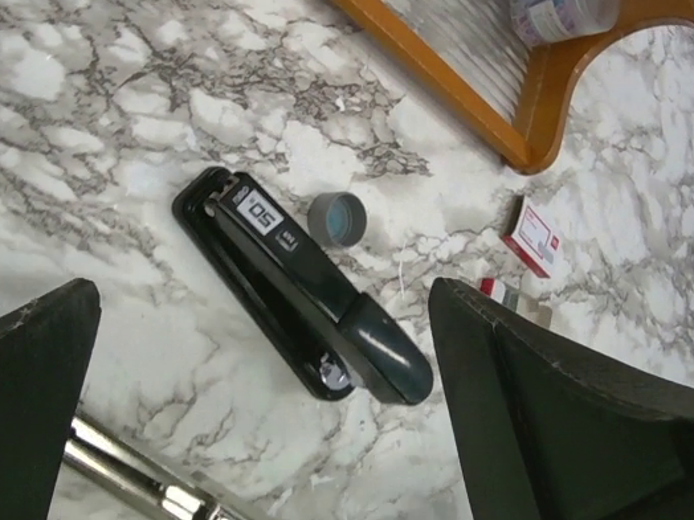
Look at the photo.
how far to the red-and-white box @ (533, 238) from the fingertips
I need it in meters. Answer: My estimate: 0.364 meters.
